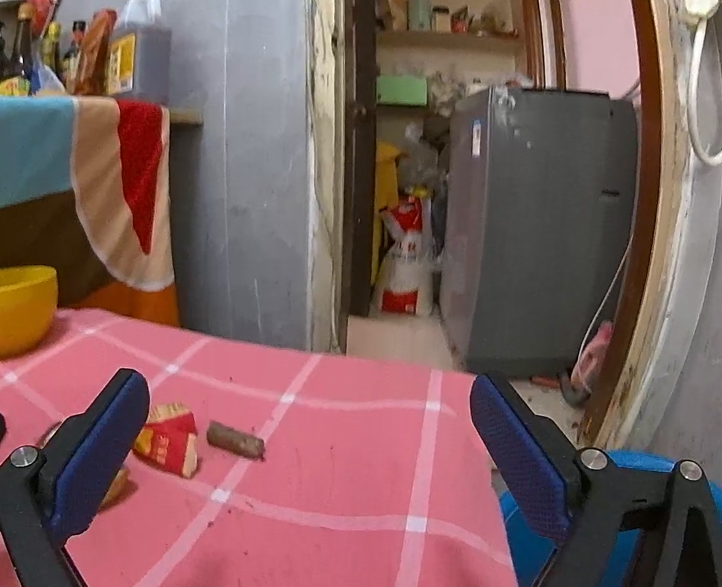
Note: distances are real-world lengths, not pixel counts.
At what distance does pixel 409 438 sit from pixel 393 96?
5.434ft

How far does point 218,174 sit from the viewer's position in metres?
0.677

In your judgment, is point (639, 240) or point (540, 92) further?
point (540, 92)

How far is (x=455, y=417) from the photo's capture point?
0.856 ft

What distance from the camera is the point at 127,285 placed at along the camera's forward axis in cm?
51.0

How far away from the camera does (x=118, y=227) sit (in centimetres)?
47.5

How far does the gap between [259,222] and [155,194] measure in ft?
0.697

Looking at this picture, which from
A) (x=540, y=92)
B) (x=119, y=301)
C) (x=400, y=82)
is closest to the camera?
(x=119, y=301)

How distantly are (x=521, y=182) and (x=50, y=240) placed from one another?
3.365 ft

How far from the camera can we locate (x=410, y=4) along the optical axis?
157.9 centimetres

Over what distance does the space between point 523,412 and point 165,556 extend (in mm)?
168

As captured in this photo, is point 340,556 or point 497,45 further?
point 497,45

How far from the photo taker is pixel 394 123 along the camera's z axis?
1635 millimetres

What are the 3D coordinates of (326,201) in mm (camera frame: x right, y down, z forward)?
(-59, -161, 688)

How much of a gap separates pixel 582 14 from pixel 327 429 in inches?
67.40

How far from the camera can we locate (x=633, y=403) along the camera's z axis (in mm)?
749

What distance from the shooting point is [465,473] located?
211mm

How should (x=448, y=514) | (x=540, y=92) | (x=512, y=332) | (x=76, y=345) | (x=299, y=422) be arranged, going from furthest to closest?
1. (x=512, y=332)
2. (x=540, y=92)
3. (x=76, y=345)
4. (x=299, y=422)
5. (x=448, y=514)

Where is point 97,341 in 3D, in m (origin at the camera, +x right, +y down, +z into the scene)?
(-0.241, 0.050, 0.313)

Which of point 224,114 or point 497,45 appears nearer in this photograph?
point 224,114

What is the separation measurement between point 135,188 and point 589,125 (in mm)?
1095

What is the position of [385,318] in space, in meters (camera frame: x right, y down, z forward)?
(0.102, 0.104, 1.636)

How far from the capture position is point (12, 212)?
30.1 centimetres
